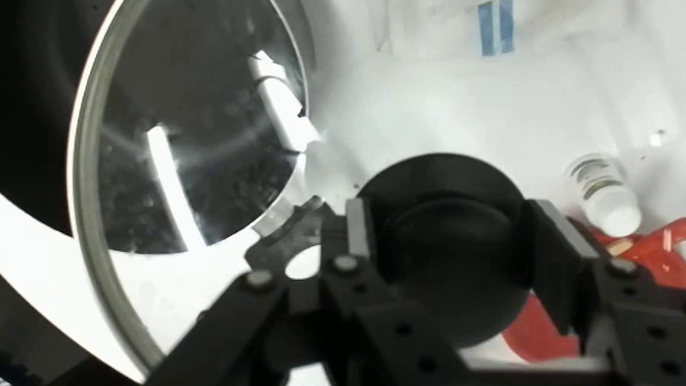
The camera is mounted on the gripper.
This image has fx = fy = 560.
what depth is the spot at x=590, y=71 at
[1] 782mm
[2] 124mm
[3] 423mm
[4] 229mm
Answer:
[3]
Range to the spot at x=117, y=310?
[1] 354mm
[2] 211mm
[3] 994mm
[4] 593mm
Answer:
[2]
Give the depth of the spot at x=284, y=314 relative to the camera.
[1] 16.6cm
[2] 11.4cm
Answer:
[2]
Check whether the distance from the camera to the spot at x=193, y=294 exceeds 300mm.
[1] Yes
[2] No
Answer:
[1]
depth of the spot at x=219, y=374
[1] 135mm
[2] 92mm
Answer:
[2]
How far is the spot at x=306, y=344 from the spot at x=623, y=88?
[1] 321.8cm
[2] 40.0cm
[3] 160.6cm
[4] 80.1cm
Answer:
[2]
